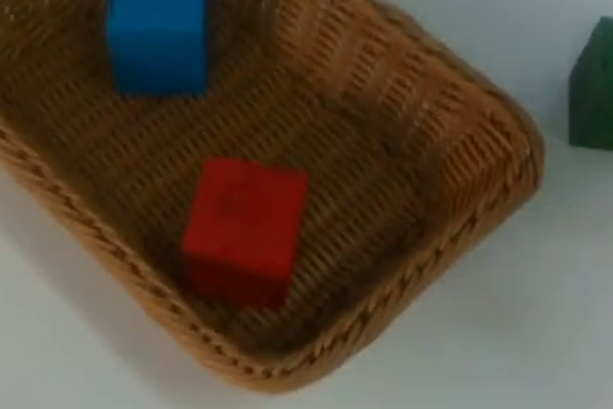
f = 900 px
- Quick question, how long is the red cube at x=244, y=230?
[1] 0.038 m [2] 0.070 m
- 2
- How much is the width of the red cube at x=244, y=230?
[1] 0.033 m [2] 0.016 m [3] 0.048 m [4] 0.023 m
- 3
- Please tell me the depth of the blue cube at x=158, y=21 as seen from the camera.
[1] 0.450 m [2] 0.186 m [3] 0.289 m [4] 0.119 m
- 1
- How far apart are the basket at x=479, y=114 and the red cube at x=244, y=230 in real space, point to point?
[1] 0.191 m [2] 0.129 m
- 2
